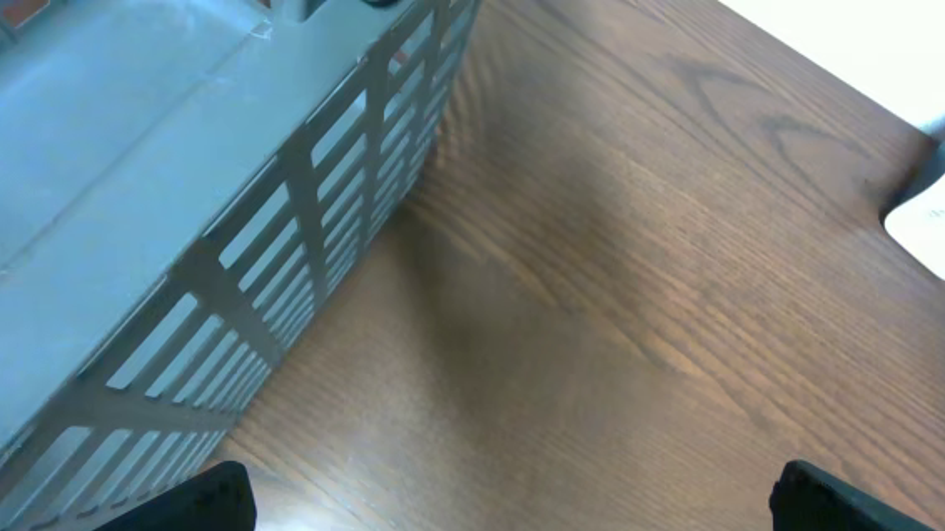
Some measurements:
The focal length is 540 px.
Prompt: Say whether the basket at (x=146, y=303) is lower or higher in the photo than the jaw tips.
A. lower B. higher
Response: B

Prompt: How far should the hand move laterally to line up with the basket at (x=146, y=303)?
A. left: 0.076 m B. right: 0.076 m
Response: A

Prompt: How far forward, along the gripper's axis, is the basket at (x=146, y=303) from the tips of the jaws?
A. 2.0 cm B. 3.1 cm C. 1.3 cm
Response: B

